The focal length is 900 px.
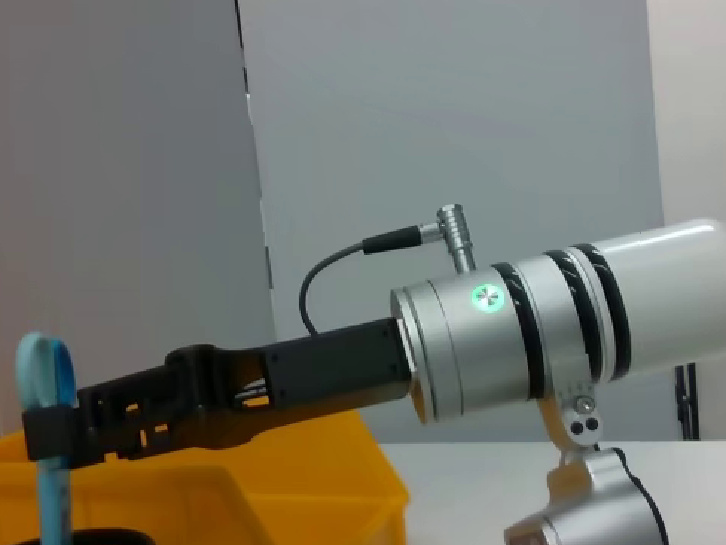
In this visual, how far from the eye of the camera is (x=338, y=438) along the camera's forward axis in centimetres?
53.5

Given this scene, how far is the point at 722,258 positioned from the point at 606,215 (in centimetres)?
53.3

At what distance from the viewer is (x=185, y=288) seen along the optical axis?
77.6 cm

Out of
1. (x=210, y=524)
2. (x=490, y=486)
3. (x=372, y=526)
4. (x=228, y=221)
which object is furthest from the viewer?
(x=228, y=221)

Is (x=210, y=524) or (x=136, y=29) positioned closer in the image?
(x=210, y=524)

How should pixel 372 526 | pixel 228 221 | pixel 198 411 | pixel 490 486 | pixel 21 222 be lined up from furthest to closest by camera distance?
1. pixel 228 221
2. pixel 490 486
3. pixel 21 222
4. pixel 372 526
5. pixel 198 411

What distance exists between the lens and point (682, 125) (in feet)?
8.349

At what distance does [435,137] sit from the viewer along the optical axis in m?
0.917

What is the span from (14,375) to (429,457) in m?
0.388

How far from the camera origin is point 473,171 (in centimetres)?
91.6

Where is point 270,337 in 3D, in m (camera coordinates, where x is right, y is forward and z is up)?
(-0.096, 0.931, -0.067)

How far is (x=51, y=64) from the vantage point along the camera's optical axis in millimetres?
630

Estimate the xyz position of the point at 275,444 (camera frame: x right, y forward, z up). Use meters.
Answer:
(-0.053, 0.549, -0.105)

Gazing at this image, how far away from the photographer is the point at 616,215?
0.908m

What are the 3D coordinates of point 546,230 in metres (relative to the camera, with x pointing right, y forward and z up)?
(0.184, 0.914, 0.042)

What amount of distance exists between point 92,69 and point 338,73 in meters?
0.305

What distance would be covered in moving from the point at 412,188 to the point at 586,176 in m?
0.171

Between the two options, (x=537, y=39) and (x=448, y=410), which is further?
(x=537, y=39)

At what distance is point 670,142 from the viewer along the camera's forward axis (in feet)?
8.416

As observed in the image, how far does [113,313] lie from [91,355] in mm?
42

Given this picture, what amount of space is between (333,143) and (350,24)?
0.386 feet

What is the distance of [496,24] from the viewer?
90.4cm

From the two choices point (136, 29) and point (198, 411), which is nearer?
point (198, 411)
